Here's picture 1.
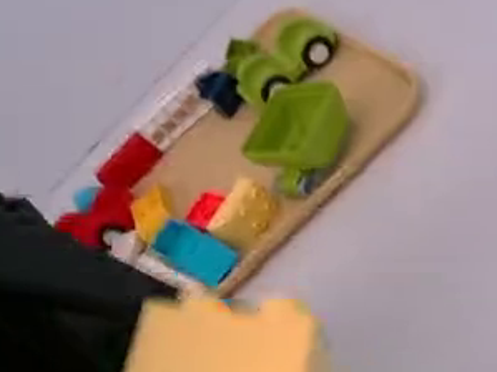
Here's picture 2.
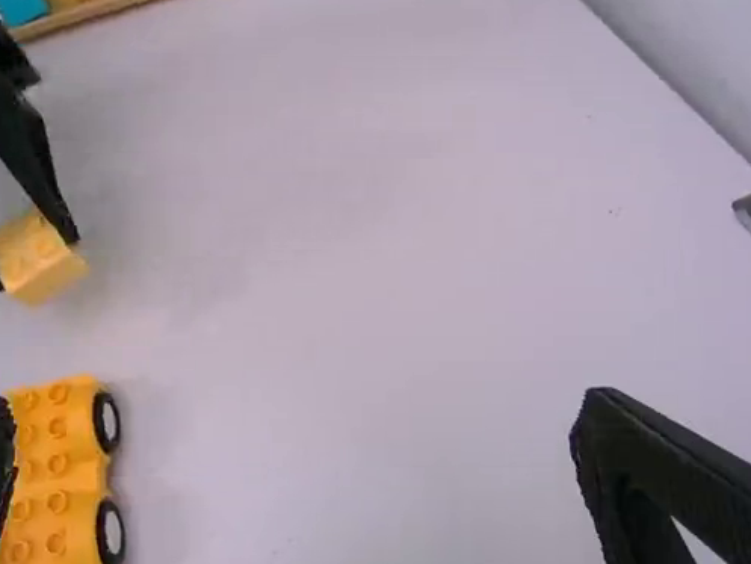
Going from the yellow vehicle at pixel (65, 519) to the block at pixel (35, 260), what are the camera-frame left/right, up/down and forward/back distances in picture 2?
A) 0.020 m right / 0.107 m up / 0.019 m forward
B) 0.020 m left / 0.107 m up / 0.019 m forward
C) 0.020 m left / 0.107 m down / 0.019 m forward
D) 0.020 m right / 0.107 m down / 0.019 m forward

B)

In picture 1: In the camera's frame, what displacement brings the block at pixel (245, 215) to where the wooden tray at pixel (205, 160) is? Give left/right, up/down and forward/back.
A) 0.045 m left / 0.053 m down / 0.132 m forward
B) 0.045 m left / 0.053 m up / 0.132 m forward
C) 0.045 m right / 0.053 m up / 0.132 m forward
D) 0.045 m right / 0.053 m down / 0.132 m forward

B)

